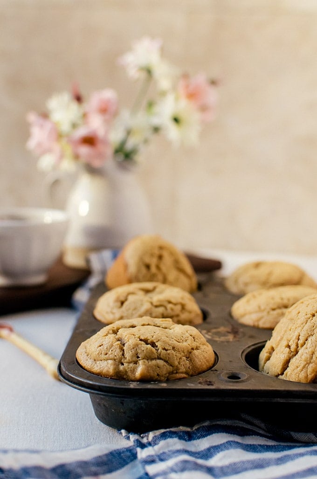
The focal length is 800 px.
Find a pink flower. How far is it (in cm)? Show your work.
Location: (199, 94)
Endpoints: (186, 74), (214, 117)
Apparent size = sqrt((214 - 186)^2 + (117 - 74)^2) = 51 px
Actual size ≈ 6.5 cm
Distance from the camera = focal length * actual size / apparent size = 800 * 6.5 / 51 = 102.0 cm
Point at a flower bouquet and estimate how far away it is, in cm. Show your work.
Location: (122, 124)
Endpoints: (28, 149), (214, 81)
Apparent size = sqrt((214 - 28)^2 + (149 - 81)^2) = 198 px
Actual size ≈ 25.6 cm
Distance from the camera = focal length * actual size / apparent size = 800 * 25.6 / 198 = 103.4 cm
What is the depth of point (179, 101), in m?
1.02
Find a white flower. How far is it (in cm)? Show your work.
Location: (177, 120)
Endpoints: (161, 99), (195, 144)
Apparent size = sqrt((195 - 161)^2 + (144 - 99)^2) = 56 px
Actual size ≈ 7.3 cm
Distance from the camera = focal length * actual size / apparent size = 800 * 7.3 / 56 = 104.3 cm
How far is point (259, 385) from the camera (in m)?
0.64
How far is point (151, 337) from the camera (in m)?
0.68
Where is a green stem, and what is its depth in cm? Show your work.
Location: (134, 112)
Endpoints: (121, 154), (148, 72)
Apparent size = sqrt((148 - 121)^2 + (154 - 72)^2) = 86 px
Actual size ≈ 12.0 cm
Distance from the camera = focal length * actual size / apparent size = 800 * 12.0 / 86 = 111.6 cm
